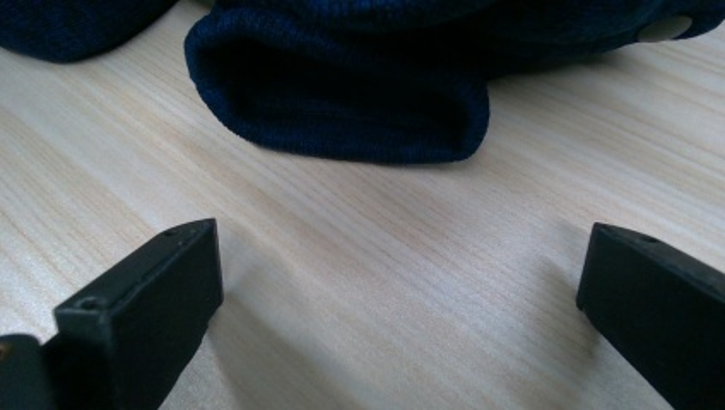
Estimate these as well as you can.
The z-distance from the camera to pixel (515, 216) is 11.0cm.
The z-distance from the camera to pixel (139, 50) is 14.1cm.
The z-distance from the camera to pixel (645, 60) is 13.7cm.
The z-distance from the camera to pixel (660, 286) is 6.3cm.
The z-distance from the camera to pixel (103, 209) is 11.1cm.
The z-distance from the camera to pixel (585, 272) is 8.3cm.
Pixel (660, 286) and pixel (139, 50) sit about 17.3cm from each other.
